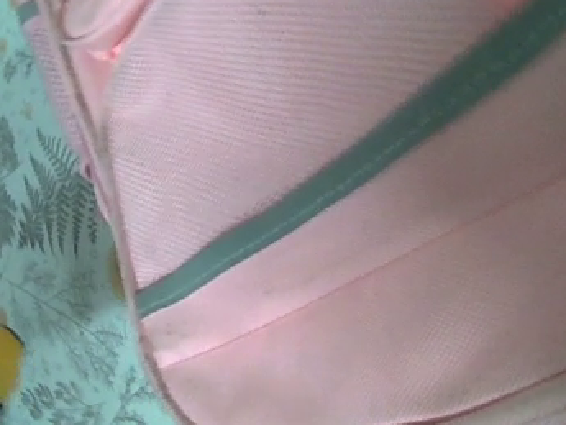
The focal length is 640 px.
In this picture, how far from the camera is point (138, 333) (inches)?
8.3
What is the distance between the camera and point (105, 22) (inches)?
9.2
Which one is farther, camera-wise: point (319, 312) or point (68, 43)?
point (68, 43)
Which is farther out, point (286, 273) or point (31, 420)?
point (31, 420)
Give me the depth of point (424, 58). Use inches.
5.0
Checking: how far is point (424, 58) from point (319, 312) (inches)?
2.4
